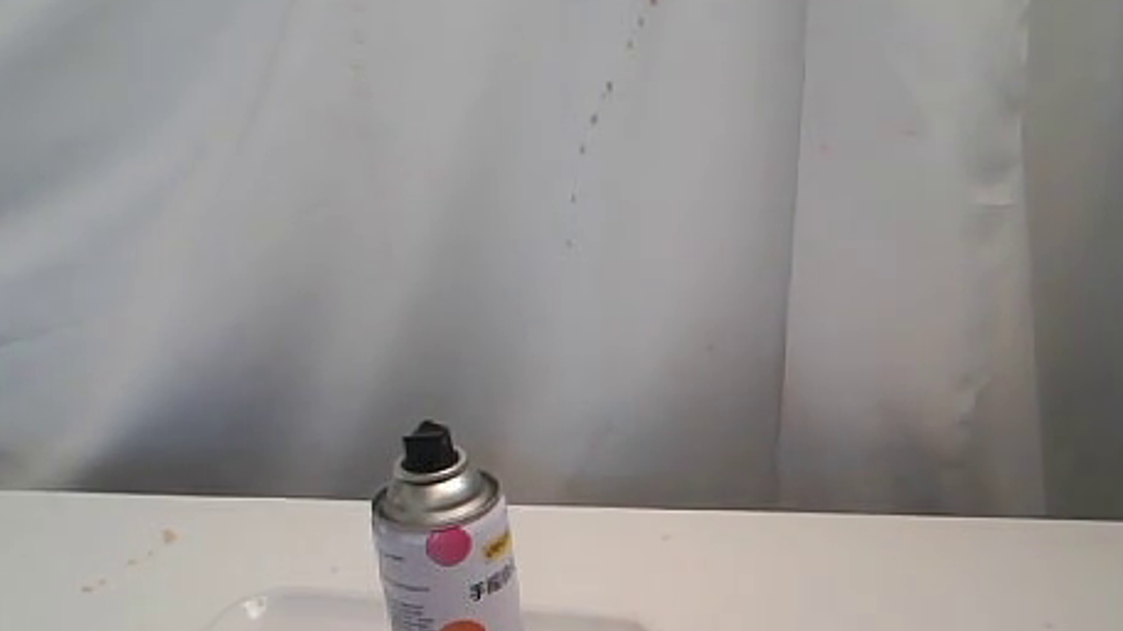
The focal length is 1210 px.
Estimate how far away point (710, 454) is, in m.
0.898
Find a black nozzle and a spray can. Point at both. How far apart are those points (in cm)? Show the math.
Black nozzle: at (429, 447), depth ~ 52.3 cm
Spray can: at (439, 516), depth ~ 51.4 cm
Difference in the image plane ~ 3.0 cm
Depth difference = 52.3 - 51.4 = 0.9 cm
Distance = sqrt(difference in the image plane**2 + depth difference**2) = sqrt(3.0**2 + 0.9**2) = 3.1 cm
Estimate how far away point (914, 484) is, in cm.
83.7
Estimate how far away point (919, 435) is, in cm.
82.1
